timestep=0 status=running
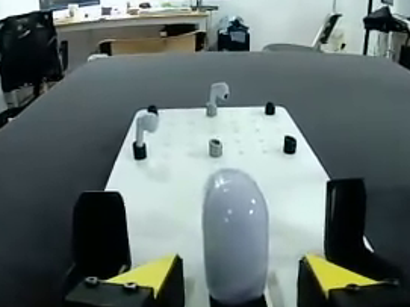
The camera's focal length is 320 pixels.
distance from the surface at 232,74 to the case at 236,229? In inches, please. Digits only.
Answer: 16.2
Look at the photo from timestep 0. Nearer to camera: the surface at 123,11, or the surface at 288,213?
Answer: surface at 288,213
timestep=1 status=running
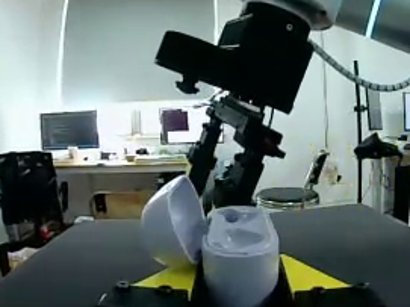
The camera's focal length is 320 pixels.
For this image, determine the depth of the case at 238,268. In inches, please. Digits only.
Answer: 3.8
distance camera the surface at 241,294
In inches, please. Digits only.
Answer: 3.8
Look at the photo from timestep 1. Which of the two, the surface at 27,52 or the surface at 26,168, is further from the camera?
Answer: surface at 27,52
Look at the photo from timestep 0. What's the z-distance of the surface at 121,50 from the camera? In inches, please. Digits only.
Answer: 50.4
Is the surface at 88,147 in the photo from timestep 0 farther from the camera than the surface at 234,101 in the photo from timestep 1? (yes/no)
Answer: yes
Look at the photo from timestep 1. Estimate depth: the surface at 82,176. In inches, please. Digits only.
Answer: 109.7
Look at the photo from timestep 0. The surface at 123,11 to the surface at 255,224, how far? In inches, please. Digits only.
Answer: 102.2
